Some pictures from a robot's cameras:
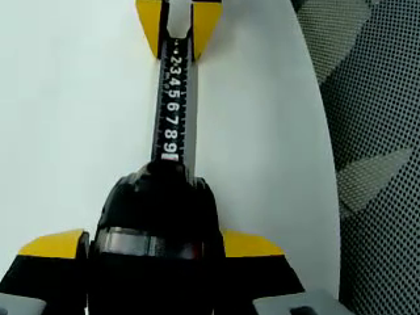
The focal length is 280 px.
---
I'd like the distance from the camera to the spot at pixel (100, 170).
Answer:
17 centimeters
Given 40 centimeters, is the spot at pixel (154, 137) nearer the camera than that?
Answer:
yes
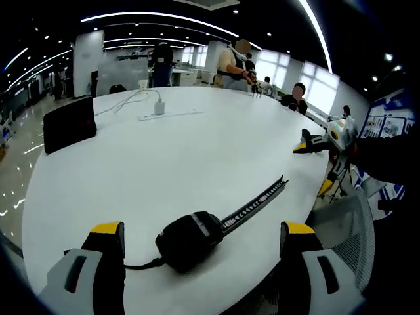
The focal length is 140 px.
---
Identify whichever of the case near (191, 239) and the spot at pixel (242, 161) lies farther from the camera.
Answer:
the spot at pixel (242, 161)
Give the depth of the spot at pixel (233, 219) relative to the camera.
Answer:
23 centimeters
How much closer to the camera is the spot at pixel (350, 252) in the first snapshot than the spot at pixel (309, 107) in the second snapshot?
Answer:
350 centimeters
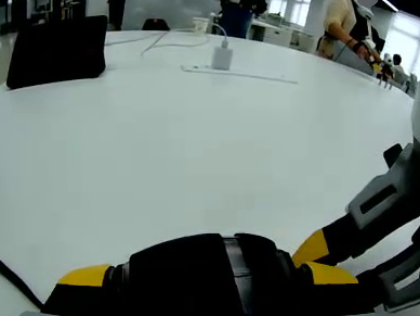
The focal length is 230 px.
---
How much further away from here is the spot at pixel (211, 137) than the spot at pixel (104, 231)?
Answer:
13 centimeters
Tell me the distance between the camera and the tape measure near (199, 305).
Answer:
6 centimeters
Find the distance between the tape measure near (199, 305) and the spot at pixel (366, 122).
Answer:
56 centimeters
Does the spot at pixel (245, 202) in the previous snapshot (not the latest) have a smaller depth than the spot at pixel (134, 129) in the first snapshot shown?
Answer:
no
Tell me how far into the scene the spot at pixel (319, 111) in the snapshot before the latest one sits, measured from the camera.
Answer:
341 centimeters
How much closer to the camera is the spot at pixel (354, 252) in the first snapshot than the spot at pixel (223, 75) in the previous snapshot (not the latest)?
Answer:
121 centimeters
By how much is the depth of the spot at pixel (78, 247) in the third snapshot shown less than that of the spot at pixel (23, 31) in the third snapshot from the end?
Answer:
6 centimeters
